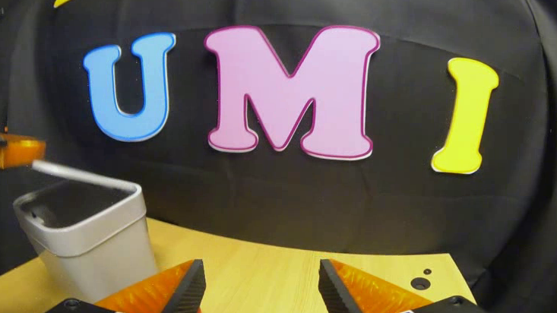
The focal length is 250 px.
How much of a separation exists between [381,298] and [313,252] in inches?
26.24

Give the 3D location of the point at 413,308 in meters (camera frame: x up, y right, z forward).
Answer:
(-0.076, 0.064, 0.076)

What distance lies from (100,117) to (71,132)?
9.09 inches

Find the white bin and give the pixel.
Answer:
(88, 251)

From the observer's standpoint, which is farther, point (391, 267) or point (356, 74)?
point (391, 267)

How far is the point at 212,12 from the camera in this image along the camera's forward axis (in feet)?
1.592

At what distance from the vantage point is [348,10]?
0.448 m

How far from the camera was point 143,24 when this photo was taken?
49.8 cm

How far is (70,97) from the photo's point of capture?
1.993ft

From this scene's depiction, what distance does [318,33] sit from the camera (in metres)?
0.472

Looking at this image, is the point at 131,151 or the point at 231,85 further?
the point at 131,151

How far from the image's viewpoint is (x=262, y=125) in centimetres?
56.5

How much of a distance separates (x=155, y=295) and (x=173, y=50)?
0.616 metres

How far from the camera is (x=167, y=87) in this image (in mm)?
563

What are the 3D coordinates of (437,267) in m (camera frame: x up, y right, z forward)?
(-0.386, 0.510, 0.567)

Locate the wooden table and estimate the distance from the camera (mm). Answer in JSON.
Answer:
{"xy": [281, 267], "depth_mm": 632}

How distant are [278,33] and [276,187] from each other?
427mm

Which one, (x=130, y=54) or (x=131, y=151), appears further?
(x=131, y=151)

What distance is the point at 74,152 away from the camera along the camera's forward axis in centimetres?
70.2
